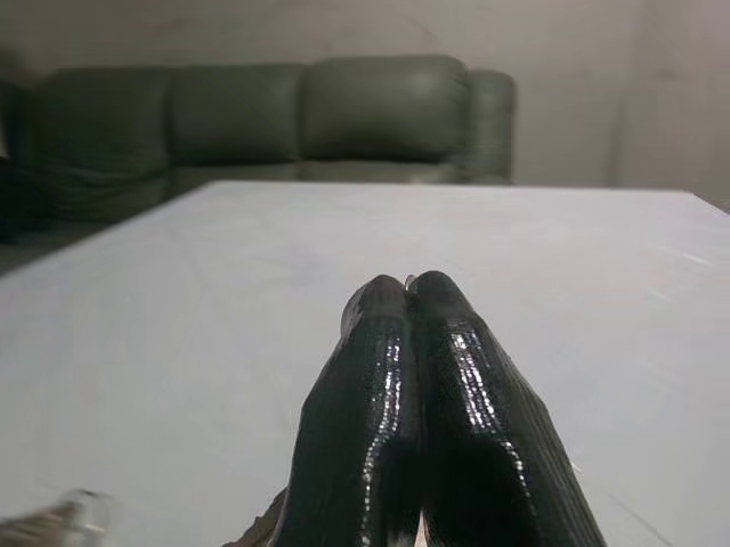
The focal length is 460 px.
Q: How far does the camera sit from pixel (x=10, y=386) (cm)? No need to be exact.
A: 27 centimetres
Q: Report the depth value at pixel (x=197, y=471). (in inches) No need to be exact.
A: 8 inches
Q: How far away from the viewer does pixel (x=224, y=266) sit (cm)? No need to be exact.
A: 45 centimetres
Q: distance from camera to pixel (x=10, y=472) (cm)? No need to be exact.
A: 21 centimetres
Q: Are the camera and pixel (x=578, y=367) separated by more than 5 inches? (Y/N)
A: Y
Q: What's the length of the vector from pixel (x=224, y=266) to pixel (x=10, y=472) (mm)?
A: 255 millimetres
